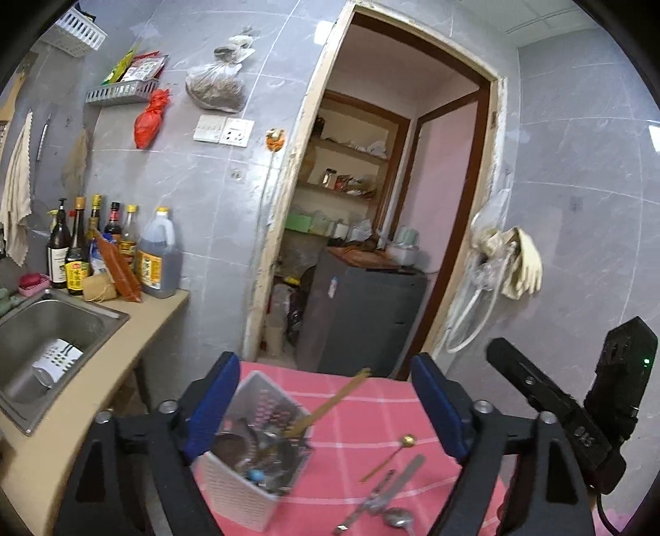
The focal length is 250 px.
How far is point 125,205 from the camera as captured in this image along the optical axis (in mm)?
587

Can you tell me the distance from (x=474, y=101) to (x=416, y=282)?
3.767ft

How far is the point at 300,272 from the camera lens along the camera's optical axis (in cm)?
205.6

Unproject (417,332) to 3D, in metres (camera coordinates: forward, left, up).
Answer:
(1.072, -0.408, -0.201)

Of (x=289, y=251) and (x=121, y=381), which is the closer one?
(x=121, y=381)

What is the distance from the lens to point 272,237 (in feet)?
2.395

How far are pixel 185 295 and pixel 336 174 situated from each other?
1.639m

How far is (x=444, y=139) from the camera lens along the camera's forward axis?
1308 mm

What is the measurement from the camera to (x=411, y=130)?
1.742 meters

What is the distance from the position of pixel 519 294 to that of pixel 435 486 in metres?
0.659

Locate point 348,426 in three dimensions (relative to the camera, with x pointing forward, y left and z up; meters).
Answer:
(0.396, -0.039, -0.244)

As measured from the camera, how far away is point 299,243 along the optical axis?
202.7 cm

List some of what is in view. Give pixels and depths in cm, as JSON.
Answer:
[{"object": "wooden stick", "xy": [330, 402], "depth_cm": 23.2}, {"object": "white caddy", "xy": [231, 492], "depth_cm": 15.6}, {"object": "thin gold-tipped spoon", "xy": [390, 458], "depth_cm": 33.9}, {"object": "table", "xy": [363, 417], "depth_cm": 42.2}]

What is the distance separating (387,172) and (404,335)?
131.7cm

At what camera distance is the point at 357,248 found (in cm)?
148.6

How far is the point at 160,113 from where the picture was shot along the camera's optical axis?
489 mm

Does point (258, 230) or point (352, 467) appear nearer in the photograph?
point (352, 467)
